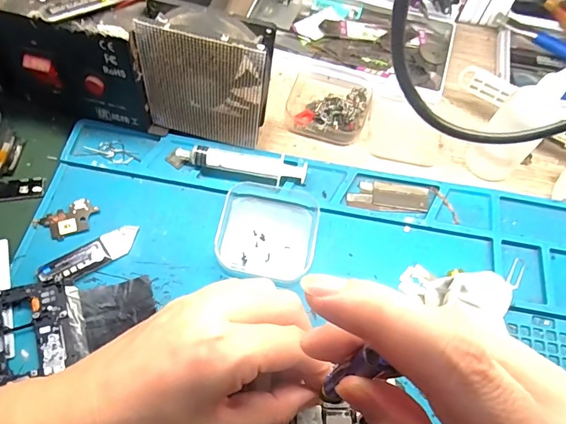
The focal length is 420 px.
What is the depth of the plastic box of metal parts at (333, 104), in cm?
32.9
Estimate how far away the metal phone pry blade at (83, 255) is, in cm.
26.8
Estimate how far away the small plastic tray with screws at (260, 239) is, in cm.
27.7
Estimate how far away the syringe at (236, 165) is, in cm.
29.3
